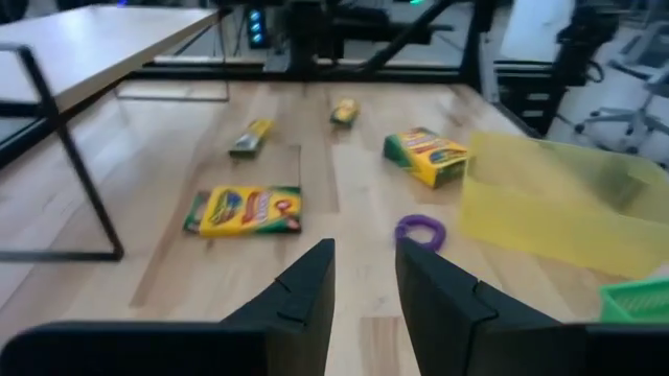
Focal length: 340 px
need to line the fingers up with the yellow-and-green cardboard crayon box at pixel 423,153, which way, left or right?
Right.
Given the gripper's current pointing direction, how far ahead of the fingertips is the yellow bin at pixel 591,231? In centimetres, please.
Approximately 16.3 cm.
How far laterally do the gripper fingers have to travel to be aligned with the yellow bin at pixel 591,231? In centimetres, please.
20.7 cm to the right.
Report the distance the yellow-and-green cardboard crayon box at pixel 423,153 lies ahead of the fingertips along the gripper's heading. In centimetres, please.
Approximately 32.2 cm.
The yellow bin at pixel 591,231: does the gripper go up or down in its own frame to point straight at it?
Down.
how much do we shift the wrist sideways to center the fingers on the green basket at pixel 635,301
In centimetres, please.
19.9 cm to the right.
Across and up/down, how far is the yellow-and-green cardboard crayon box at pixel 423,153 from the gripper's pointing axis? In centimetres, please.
9.8 cm to the right; 4.5 cm down.
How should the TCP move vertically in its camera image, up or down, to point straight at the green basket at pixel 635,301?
Down.
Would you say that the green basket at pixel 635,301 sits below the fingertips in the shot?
Yes.
